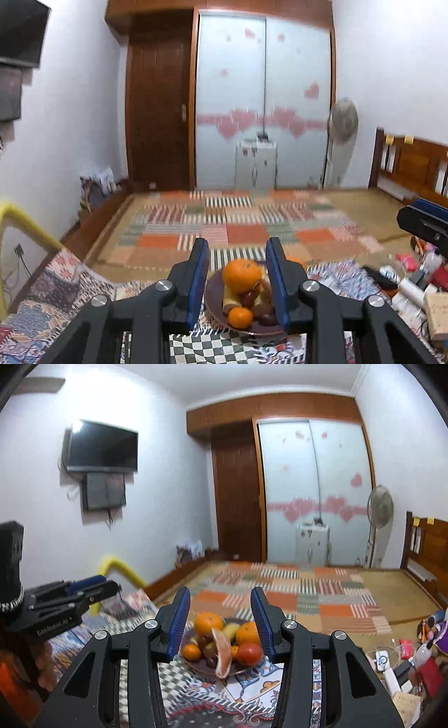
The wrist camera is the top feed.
Relative to the camera, the point at [91, 171] sits at a depth of 1.90 m.
Relative to the camera, the point at [162, 105] sits at a depth of 2.60 m.
The distance from the camera to the point at [313, 113] is 2.17 m.
From the lens, the point at [252, 217] is about 1.11 m away.
Depth-wise, of the point at [326, 25] and the point at [172, 139], the nearer is the point at [326, 25].
The distance from the camera to the point at [259, 118] is 2.16 m.
The straight-line distance between the point at [91, 171] and the point at [313, 113] is 2.38 m.
